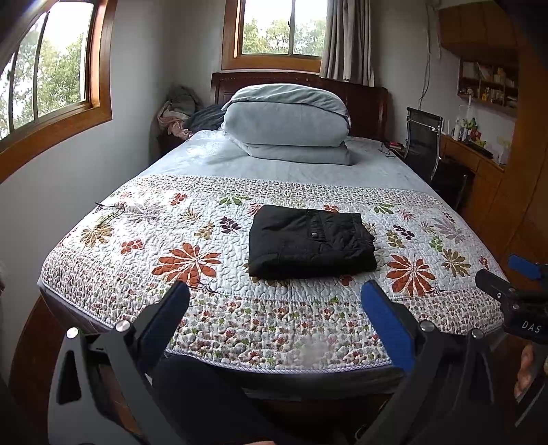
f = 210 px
The spot at 123,175 and the spot at 218,172: distance?
A. 108.3 cm
B. 226.5 cm
-> A.
how far behind the spot at 274,135, depth-wise, is the spot at 352,110?
A. 47.2 cm
B. 117.8 cm
C. 29.9 cm
D. 74.6 cm
-> D.
What's the distance between the spot at 274,135 and the spot at 352,110?
A. 223.2 cm
B. 128.2 cm
-> B.
